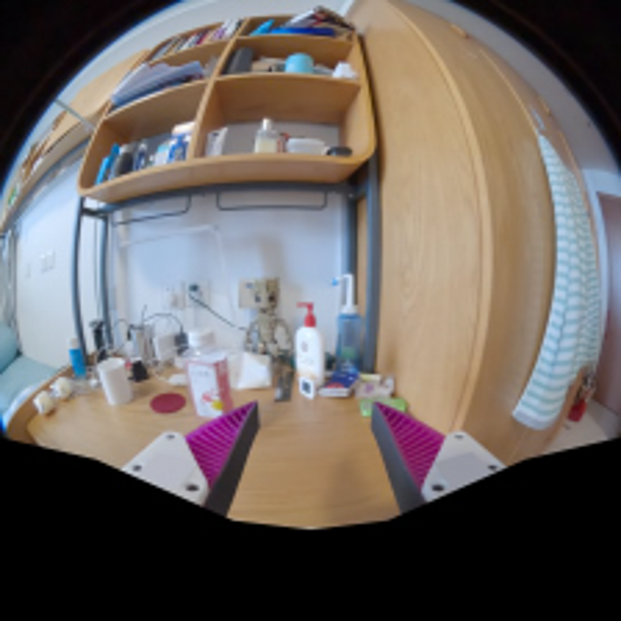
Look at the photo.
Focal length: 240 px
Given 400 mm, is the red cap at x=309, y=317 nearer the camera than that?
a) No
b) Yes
a)
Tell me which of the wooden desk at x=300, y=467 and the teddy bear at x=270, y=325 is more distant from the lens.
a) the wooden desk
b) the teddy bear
b)
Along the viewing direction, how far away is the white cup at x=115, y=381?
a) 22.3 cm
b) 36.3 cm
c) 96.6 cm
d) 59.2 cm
b)
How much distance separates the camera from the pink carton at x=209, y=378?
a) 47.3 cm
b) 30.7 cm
b)
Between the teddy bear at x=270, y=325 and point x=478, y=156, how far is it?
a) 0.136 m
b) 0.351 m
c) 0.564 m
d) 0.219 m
c)
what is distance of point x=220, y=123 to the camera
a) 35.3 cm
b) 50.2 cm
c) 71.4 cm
b)
